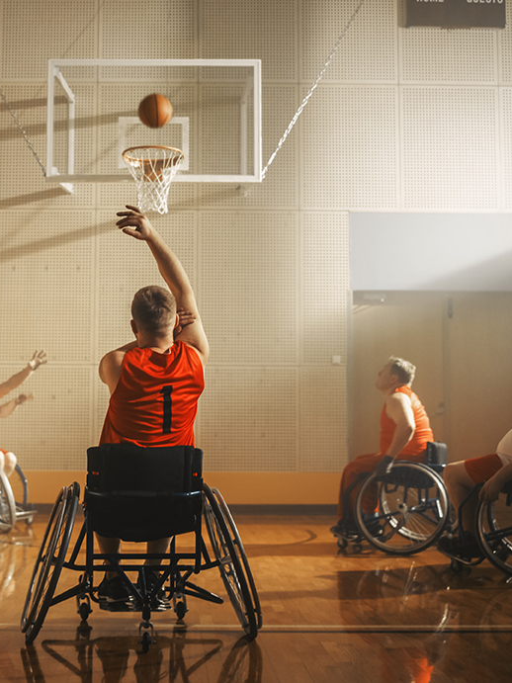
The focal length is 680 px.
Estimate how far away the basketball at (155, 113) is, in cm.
422.7
